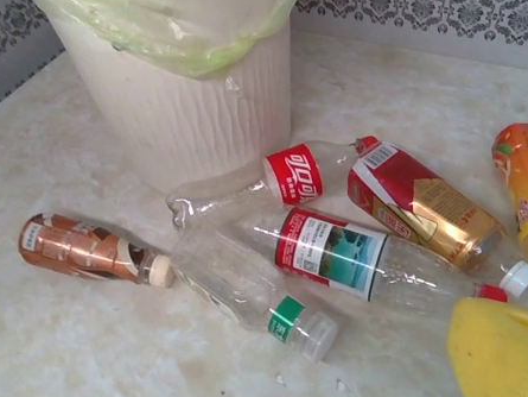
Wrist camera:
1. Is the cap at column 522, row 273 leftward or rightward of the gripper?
right
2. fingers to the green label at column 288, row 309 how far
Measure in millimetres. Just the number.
326
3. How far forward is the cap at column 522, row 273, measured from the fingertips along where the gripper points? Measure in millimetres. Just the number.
229
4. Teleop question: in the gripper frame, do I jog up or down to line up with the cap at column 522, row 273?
down
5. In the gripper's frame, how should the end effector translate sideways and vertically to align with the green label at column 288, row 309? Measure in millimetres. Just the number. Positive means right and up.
(62, -226)
